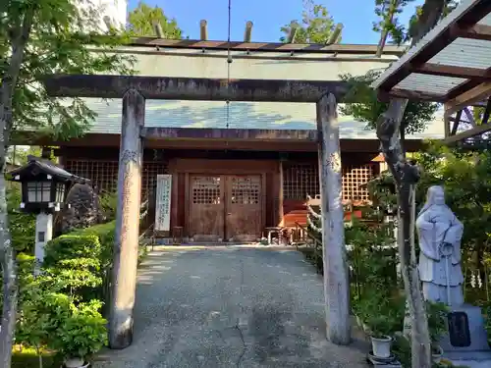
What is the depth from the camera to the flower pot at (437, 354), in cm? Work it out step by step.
Edge pixels: (437, 345), (437, 362)
Actual span across the view ≈ 18.8 cm
Apparent span = 362 - 345 = 17 px
Focal length ≈ 340 px
Distance from the camera = focal length · actual span / apparent span = 340 · 18.8 / 17 = 376.0 cm
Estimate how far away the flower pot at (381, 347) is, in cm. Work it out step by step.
Edge pixels: (385, 336), (385, 358)
Actual span across the view ≈ 25.2 cm
Apparent span = 358 - 336 = 22 px
Distance from the camera = focal length · actual span / apparent span = 340 · 25.2 / 22 = 389.5 cm
